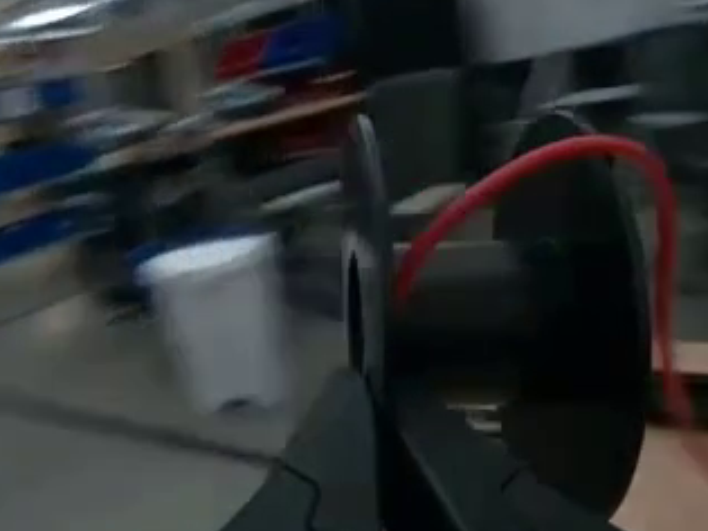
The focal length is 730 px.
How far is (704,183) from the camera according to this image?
2884 millimetres

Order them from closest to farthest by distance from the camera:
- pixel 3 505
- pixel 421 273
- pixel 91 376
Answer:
pixel 421 273, pixel 3 505, pixel 91 376

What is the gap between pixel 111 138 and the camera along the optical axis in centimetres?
380.6

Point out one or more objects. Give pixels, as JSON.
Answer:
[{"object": "red strand", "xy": [666, 241]}]

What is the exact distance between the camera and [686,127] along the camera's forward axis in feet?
9.417

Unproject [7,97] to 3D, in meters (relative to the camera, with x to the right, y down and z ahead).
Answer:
(-2.161, -1.043, 4.454)

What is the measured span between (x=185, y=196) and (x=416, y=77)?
1918 millimetres

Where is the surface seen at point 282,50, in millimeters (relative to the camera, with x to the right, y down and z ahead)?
(-473, -1391, 4738)

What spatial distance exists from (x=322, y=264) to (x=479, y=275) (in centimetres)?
239.1

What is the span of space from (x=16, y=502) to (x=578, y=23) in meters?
4.134

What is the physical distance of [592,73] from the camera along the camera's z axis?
4680 millimetres

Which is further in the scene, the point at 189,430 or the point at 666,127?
the point at 666,127

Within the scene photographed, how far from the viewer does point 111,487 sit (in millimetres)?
2334

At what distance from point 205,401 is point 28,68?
3.114m

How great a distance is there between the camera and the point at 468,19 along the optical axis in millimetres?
4719

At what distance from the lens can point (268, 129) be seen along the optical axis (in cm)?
394.9

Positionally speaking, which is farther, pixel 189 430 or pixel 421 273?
pixel 189 430

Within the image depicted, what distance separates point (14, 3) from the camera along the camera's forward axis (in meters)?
4.977
